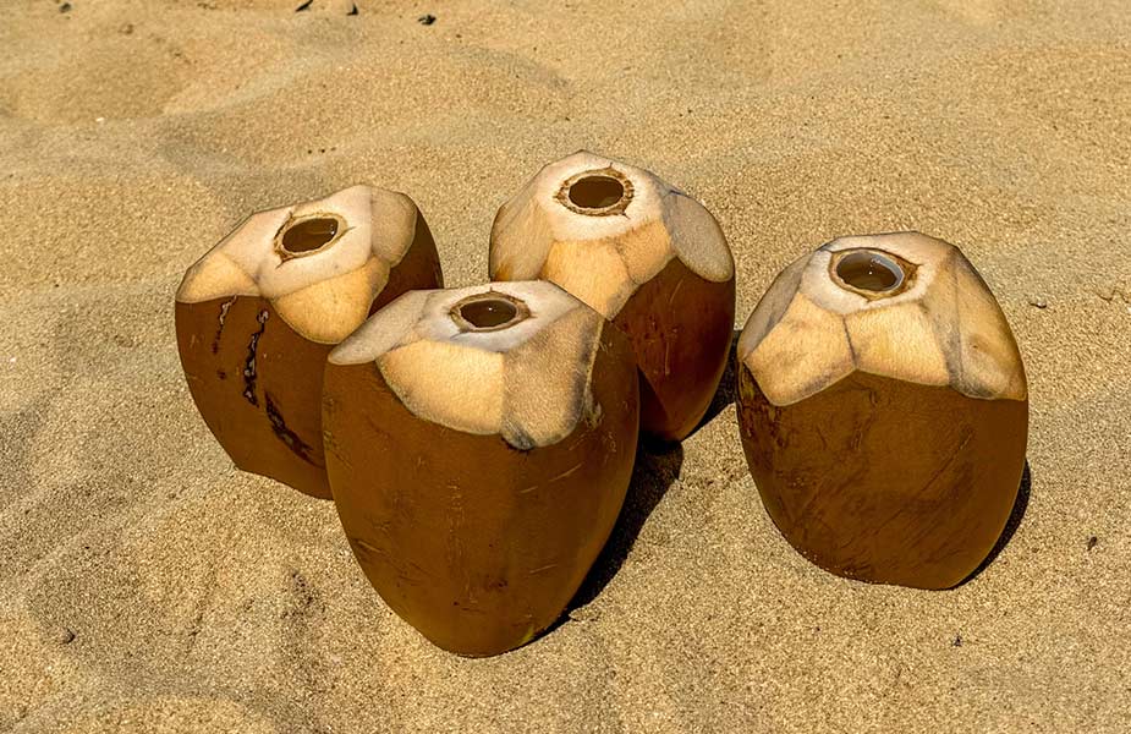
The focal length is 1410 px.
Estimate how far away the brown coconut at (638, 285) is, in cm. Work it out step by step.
Edge pixels: (509, 198), (713, 400)
Real span ~ 15.8 cm
Span in the image = sqrt((713 - 509)**2 + (400 - 198)**2) = 287 px
Distance from the camera = focal length * real span / span in the image = 1410 * 15.8 / 287 = 77.6 cm
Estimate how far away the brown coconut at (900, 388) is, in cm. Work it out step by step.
Edge pixels: (891, 231), (891, 585)
Real span ~ 17.7 cm
Span in the image = 585 - 231 = 354 px
Distance from the camera = focal length * real span / span in the image = 1410 * 17.7 / 354 = 70.5 cm
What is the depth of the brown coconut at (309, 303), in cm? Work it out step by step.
Edge pixels: (391, 189), (244, 472)
Real span ~ 17.4 cm
Span in the image = sqrt((391 - 244)**2 + (472 - 189)**2) = 319 px
Distance from the camera = focal length * real span / span in the image = 1410 * 17.4 / 319 = 76.9 cm
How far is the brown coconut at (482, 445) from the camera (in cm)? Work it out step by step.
Edge pixels: (484, 283), (484, 657)
Real span ~ 18.0 cm
Span in the image = 657 - 283 = 374 px
Distance from the camera = focal length * real span / span in the image = 1410 * 18.0 / 374 = 67.9 cm
